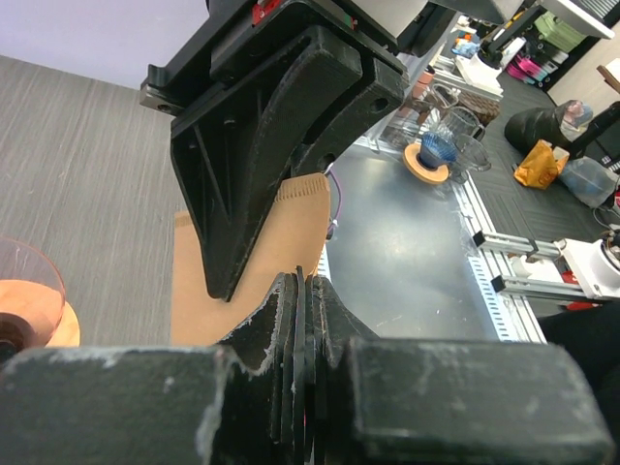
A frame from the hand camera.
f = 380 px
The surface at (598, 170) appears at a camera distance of 307.9 cm.
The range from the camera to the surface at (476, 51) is 130.6 cm.
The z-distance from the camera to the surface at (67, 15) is 63.0 cm.
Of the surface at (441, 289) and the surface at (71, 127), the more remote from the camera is the surface at (441, 289).
